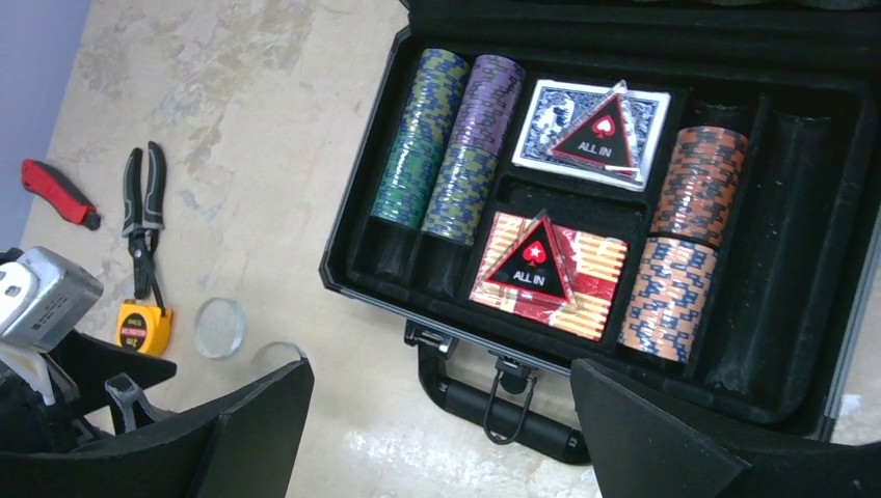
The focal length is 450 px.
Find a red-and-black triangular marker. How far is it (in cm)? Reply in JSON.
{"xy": [527, 272], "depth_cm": 29.9}
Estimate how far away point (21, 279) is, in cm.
21.4
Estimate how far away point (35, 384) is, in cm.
23.2
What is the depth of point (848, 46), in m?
0.23
